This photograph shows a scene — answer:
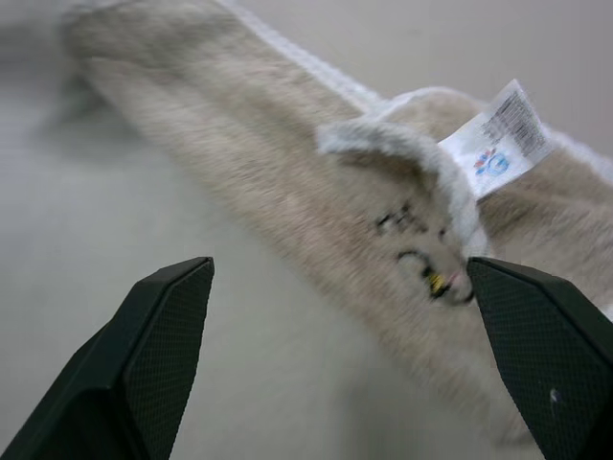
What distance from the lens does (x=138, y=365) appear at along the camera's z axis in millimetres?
59

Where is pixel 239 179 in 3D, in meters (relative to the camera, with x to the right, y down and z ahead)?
(-0.032, -0.027, 0.199)

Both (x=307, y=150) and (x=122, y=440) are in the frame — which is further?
(x=307, y=150)

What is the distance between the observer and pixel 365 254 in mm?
174

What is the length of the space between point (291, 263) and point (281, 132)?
7.8 centimetres

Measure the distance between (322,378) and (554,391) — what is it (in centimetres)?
9.3

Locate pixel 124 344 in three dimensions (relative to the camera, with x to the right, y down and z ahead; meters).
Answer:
(-0.029, 0.018, 0.060)

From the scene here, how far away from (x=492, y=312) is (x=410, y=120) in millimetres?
128

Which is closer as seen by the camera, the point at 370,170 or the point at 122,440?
the point at 122,440

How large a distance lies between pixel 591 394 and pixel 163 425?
0.07 meters

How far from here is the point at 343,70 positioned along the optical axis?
23.7 centimetres

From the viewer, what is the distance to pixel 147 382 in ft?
0.20

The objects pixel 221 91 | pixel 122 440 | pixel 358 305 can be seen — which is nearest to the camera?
pixel 122 440

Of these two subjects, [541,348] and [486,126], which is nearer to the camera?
[541,348]

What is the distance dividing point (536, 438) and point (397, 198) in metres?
0.12

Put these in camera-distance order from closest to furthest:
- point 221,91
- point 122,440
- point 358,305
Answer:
point 122,440, point 358,305, point 221,91

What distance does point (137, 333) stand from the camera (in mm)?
62

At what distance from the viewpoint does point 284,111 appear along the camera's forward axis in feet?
0.72

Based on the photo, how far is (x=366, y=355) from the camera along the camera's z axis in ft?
0.51

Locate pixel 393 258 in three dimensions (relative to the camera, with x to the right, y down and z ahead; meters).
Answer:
(0.041, 0.013, 0.172)

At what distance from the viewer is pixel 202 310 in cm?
9.5

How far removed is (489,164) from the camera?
167mm

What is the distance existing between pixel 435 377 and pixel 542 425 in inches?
3.08
